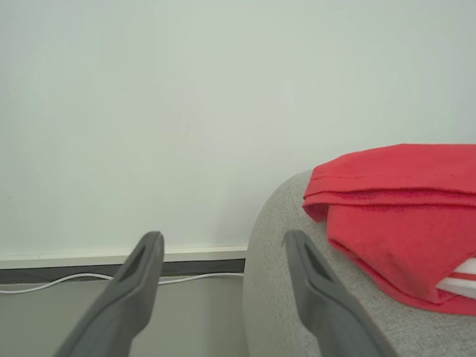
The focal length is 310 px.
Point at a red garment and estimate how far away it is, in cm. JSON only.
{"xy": [427, 205], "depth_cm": 16.2}
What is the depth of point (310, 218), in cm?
26.1
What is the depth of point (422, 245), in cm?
15.4
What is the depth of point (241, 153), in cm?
48.0
